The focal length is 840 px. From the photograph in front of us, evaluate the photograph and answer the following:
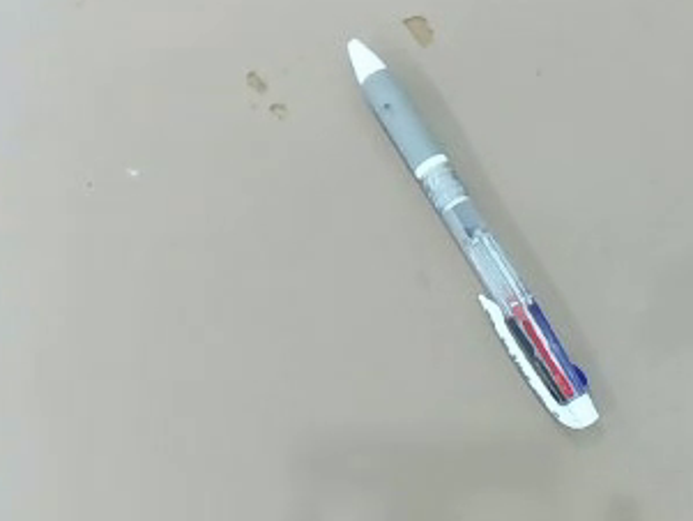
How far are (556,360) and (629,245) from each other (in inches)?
1.66

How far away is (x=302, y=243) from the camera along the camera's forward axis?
270 mm

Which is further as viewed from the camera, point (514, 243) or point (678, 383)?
point (514, 243)

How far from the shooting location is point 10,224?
30.6 cm

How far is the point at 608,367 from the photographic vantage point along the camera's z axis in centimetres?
23.6

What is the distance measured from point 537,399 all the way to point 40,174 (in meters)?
0.20

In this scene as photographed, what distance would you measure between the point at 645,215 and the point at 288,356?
120 mm

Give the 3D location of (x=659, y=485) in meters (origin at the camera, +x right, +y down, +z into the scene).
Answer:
(0.091, 0.066, 0.226)

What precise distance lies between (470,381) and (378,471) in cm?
4.0

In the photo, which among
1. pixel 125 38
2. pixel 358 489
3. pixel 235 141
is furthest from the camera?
pixel 125 38

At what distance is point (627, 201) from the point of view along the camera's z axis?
9.58 inches

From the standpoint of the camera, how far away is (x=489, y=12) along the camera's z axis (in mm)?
267

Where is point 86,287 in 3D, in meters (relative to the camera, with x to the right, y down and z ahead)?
(-0.094, 0.009, 0.291)

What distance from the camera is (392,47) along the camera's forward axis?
0.27 m

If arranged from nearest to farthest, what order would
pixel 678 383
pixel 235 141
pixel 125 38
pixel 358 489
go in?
pixel 678 383 < pixel 358 489 < pixel 235 141 < pixel 125 38

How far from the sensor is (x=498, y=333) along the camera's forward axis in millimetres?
247

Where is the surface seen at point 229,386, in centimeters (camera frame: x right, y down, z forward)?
(-3.9, 4.0, 26.9)

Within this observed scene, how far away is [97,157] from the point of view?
0.981ft

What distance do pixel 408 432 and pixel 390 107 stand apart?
10.3cm

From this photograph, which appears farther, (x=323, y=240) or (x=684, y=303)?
(x=323, y=240)

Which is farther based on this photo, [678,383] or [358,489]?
[358,489]

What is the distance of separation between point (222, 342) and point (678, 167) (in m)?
0.15

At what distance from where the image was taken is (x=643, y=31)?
0.25 metres
